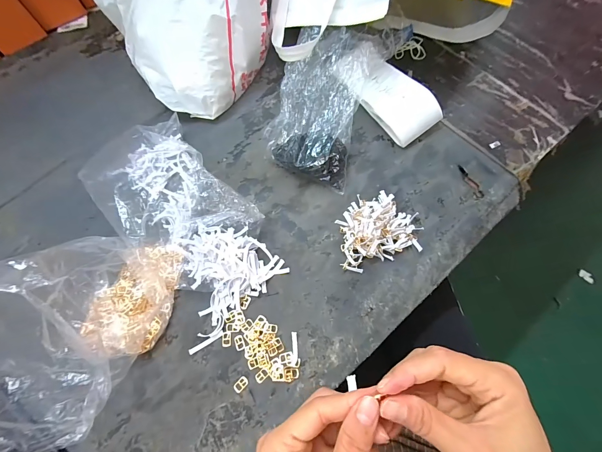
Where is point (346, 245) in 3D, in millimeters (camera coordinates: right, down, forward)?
(66, 28, 417)

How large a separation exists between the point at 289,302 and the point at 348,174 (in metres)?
0.218

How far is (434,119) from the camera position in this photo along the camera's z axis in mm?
442

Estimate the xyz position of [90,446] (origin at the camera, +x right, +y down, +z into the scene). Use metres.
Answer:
(-0.258, 0.271, 0.351)

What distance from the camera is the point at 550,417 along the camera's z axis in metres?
0.933

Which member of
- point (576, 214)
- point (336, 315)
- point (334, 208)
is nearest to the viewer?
point (336, 315)

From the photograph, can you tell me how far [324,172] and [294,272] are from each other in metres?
0.156

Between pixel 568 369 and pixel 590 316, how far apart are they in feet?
1.023

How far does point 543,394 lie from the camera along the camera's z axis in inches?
37.62

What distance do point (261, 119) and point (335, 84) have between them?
151mm

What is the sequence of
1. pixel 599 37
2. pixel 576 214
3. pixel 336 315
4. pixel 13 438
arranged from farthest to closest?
pixel 576 214, pixel 599 37, pixel 336 315, pixel 13 438

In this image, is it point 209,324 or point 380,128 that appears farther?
point 380,128

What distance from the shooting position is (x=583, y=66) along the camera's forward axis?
0.504m

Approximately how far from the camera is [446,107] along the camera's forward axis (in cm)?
47.1

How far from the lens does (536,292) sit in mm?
999

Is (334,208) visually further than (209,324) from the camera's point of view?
Yes

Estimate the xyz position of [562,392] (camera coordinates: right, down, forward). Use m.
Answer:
(0.850, 0.539, 0.926)

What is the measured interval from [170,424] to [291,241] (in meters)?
0.279

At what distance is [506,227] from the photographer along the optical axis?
3.507 ft

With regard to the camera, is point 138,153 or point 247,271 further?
point 138,153

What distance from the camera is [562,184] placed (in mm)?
1216

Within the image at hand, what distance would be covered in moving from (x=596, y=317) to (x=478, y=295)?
47.3 cm

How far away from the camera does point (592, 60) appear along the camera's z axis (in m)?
0.509
